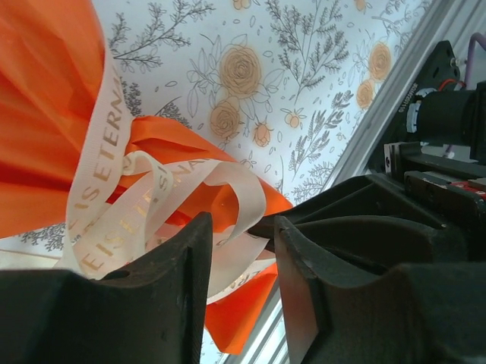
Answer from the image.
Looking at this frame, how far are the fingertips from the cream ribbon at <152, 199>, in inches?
2 inches
